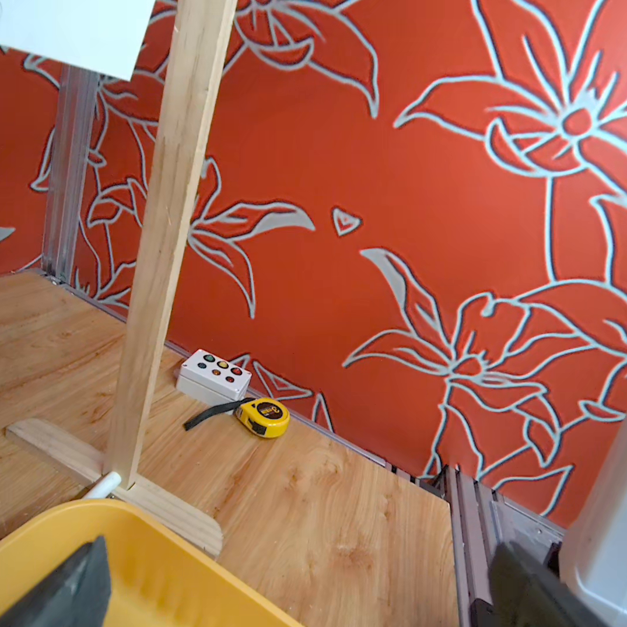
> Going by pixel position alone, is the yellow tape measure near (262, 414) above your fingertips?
Yes.
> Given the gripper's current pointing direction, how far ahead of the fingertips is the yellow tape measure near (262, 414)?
Approx. 34.0 centimeters.
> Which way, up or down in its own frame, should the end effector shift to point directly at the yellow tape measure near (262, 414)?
Shift down.
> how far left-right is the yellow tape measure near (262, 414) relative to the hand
About 5.0 centimeters to the left.
